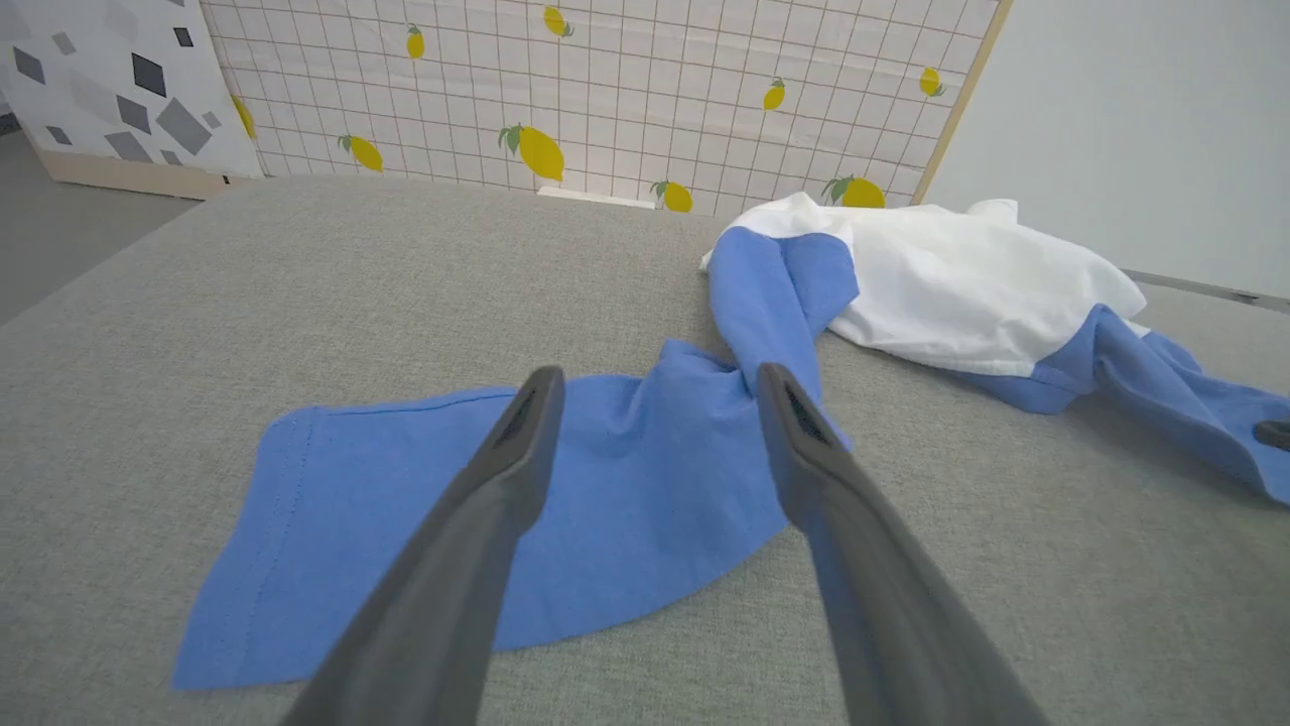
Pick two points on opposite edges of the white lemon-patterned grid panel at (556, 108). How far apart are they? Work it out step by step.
Physical size: about 125.4 cm
Opposite edges: (250, 108), (962, 108)
Apparent size = 962 - 250 = 712 px
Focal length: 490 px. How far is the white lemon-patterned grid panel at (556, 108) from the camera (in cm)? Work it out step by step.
Depth = focal length * physical size / apparent size = 490 * 125.4 / 712 = 86.3 cm
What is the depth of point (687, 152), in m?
0.869
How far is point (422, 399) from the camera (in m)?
0.222
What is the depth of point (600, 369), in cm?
24.8
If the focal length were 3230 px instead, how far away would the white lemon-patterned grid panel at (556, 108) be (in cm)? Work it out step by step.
Depth = focal length * physical size / apparent size = 3230 * 125.4 / 712 = 568.9 cm
